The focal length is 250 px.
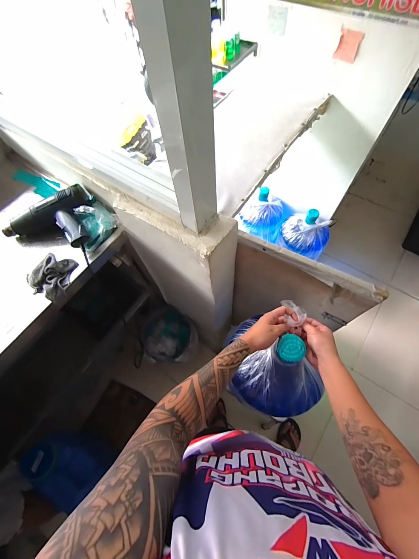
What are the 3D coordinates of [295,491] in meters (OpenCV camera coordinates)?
(0.100, 0.246, 0.288)

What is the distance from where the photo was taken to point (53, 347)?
916 millimetres

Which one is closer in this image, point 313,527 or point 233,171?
point 313,527

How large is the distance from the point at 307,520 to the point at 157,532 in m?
0.143

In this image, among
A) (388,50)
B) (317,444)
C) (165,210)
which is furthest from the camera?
(317,444)

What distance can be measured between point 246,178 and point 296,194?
0.713 metres

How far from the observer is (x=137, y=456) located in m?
0.296

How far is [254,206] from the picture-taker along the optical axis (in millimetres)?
1284

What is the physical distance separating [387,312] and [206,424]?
1.128 m

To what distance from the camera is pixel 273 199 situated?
132.4cm

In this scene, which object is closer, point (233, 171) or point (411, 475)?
point (411, 475)

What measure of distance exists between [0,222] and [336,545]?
1.063m

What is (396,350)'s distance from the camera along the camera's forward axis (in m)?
1.299

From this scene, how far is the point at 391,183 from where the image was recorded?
182.0cm

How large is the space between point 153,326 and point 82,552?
1047 millimetres

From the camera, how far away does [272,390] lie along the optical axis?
1.828ft

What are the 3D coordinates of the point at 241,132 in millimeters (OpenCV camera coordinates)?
(112, -509, 859)

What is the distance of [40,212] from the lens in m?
0.683

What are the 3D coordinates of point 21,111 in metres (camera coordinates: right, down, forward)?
(-0.888, -0.789, 1.166)

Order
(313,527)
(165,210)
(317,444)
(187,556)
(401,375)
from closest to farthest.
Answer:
1. (187,556)
2. (313,527)
3. (165,210)
4. (317,444)
5. (401,375)

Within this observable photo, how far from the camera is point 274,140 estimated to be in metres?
0.799

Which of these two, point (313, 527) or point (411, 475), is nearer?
point (313, 527)

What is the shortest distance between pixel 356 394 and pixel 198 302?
1.786ft
